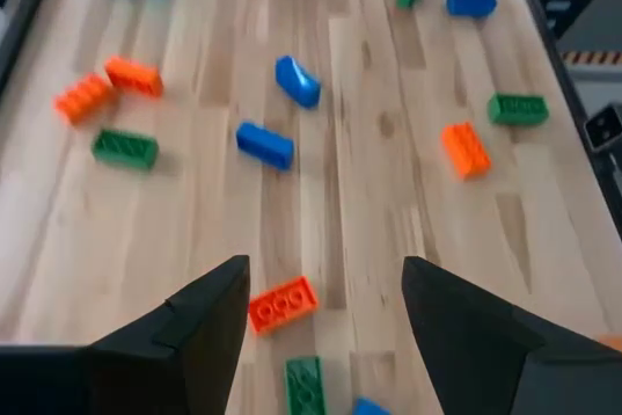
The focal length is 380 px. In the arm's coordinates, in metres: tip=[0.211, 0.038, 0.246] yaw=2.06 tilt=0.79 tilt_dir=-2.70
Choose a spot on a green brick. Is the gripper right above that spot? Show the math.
Green brick: pixel (304, 383)
Going straight down, the gripper lands at: (298, 353)
Error right in the image ≈ 0.004 m
Error up in the image ≈ -0.026 m
Image right, in the arm's axes = (cos(yaw), sin(yaw)) = (cos(2.06), sin(2.06)) = (-0.470, 0.883)
Image up, in the arm's axes = (-sin(yaw), cos(yaw)) = (-0.883, -0.470)
Move = error right × image right + error up × image up = 0.004 × (-0.470, 0.883) + (-0.026) × (-0.883, -0.470) = (0.021, 0.016) m
Goal = tip + move = (0.211, 0.038) + (0.021, 0.016) = (0.232, 0.054) m
Distance to move = √(0.021² + 0.016²) = 0.026 m
Lined up (within 0.02 m)? 0.026 ≥ 0.02, so no
